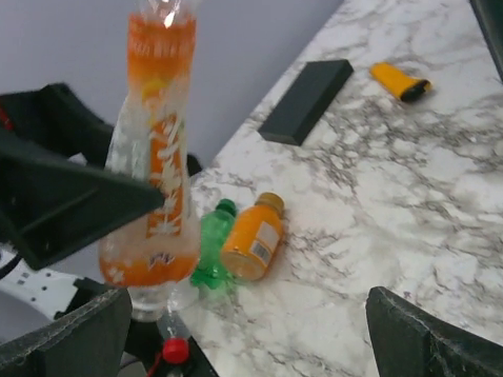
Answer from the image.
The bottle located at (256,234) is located 0.375 meters from the end effector's fingertips.
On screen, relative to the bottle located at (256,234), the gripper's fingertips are lower.
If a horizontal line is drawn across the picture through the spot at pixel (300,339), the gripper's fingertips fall above it.
